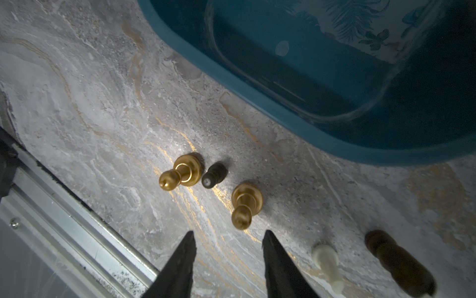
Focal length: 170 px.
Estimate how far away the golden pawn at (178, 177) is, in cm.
13.2
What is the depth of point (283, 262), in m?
0.070
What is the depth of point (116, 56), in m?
0.151
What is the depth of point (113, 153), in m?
0.160
